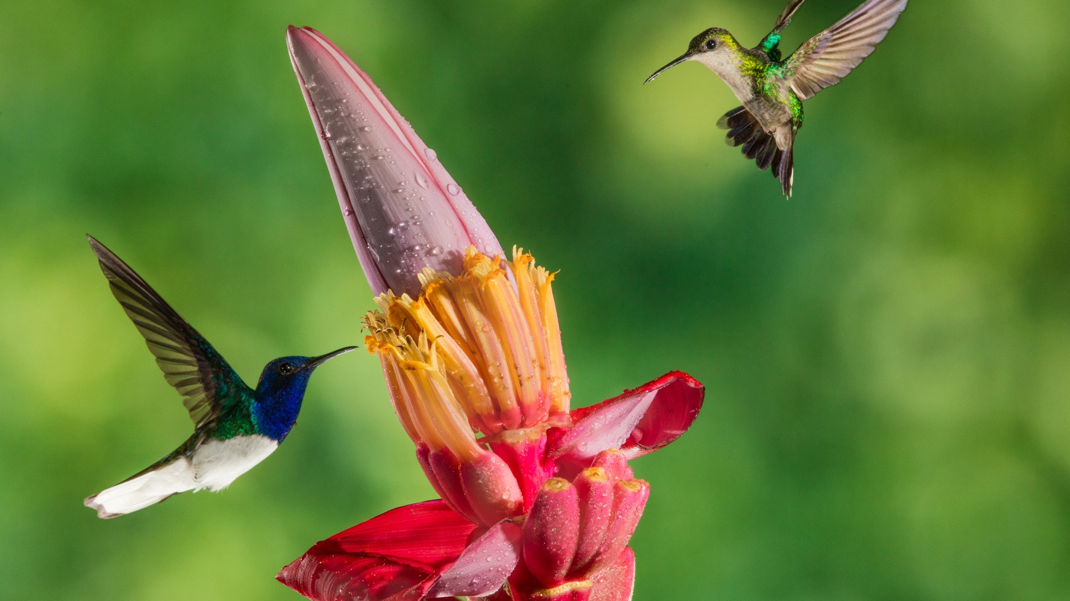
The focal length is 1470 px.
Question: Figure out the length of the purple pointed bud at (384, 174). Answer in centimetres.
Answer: 10.8 centimetres

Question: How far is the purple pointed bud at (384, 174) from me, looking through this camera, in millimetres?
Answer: 535 millimetres

